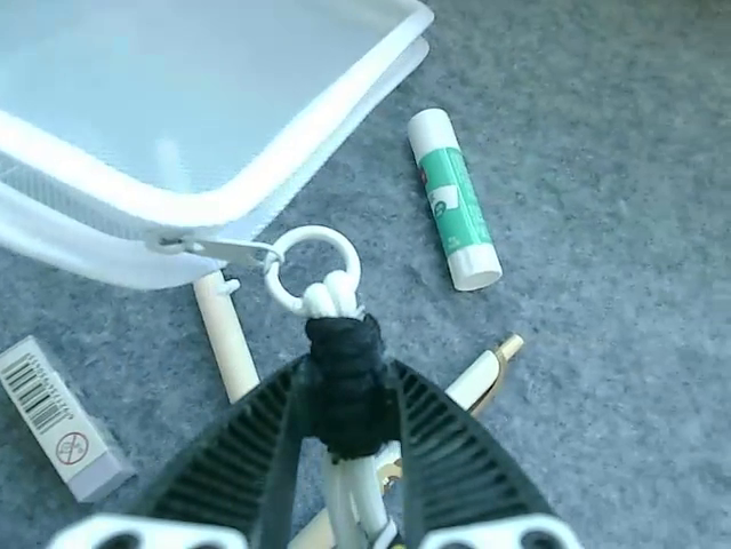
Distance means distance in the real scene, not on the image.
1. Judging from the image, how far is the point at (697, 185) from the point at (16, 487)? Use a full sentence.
A string stretched from the point at (697, 185) to the point at (16, 487) would measure 31.4 centimeters.
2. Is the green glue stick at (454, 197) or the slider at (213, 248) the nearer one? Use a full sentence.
In the comparison between the green glue stick at (454, 197) and the slider at (213, 248), the closer to the camera is the slider.
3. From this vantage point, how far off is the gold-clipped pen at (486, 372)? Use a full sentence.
The gold-clipped pen at (486, 372) is at a depth of 19.9 centimeters.
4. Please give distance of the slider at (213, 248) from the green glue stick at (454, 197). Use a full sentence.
In the real scene, the slider at (213, 248) and the green glue stick at (454, 197) are separated by 11.7 centimeters, point to point.
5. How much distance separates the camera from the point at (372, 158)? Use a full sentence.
In camera coordinates, the point at (372, 158) has a depth of 24.4 centimeters.
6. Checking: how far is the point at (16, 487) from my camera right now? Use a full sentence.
The camera is separated from the point at (16, 487) by 17.7 centimeters.
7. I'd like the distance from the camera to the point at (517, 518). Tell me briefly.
The depth of the point at (517, 518) is 7.7 centimeters.
